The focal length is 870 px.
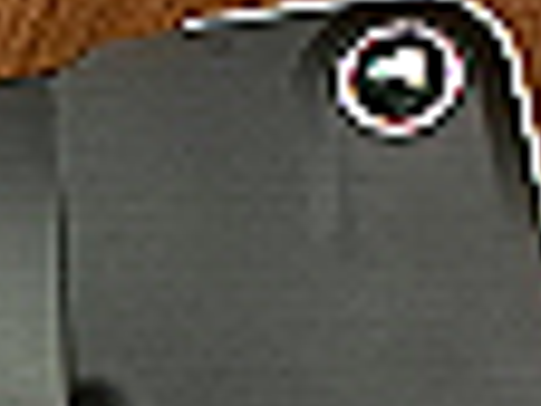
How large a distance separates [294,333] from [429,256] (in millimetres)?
69

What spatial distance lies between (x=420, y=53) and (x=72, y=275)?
0.197 meters

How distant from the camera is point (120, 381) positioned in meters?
0.409

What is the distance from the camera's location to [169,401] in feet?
1.330

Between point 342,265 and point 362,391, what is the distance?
5.8 cm

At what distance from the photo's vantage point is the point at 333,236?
1.393 ft

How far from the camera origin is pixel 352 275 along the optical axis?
1.377 feet

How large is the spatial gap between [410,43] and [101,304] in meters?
0.192

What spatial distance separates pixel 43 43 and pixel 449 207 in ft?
1.487

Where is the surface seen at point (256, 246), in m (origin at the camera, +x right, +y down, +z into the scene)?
(-0.008, 0.021, 0.426)

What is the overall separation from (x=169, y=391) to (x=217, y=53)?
17.1cm

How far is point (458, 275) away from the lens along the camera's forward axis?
0.418 m

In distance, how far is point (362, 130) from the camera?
17.15 inches

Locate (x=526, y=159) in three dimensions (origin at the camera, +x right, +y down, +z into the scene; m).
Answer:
(0.111, -0.019, 0.429)

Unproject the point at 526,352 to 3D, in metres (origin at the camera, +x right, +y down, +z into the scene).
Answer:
(0.107, 0.066, 0.409)

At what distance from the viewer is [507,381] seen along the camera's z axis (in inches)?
15.98

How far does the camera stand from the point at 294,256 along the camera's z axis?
0.424m

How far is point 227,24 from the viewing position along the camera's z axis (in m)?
0.455
